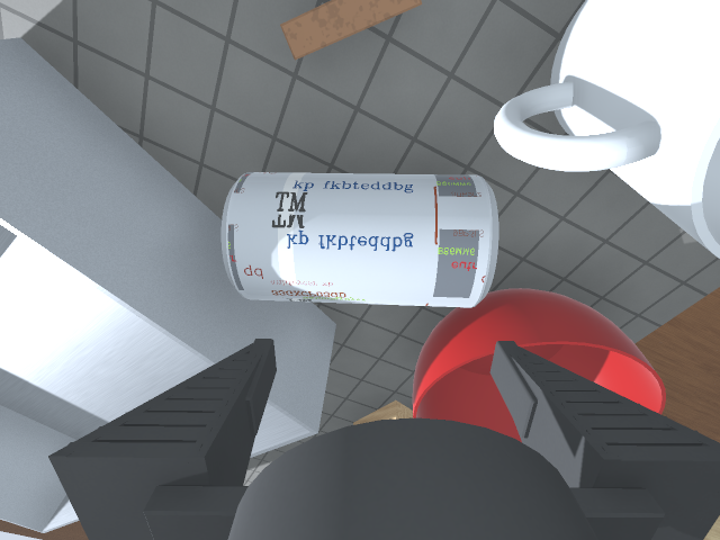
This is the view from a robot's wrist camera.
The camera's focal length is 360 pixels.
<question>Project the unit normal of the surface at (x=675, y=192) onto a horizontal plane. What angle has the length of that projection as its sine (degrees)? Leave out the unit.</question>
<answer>90</answer>
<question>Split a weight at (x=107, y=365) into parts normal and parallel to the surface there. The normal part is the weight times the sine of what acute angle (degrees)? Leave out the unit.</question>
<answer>90</answer>
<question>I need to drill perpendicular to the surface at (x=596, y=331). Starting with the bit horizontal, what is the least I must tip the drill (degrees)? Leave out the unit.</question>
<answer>2</answer>
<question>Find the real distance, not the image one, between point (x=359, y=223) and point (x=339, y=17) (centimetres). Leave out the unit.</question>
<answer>8.2</answer>
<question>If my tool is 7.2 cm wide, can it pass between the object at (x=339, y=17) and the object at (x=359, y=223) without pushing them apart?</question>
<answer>nope</answer>
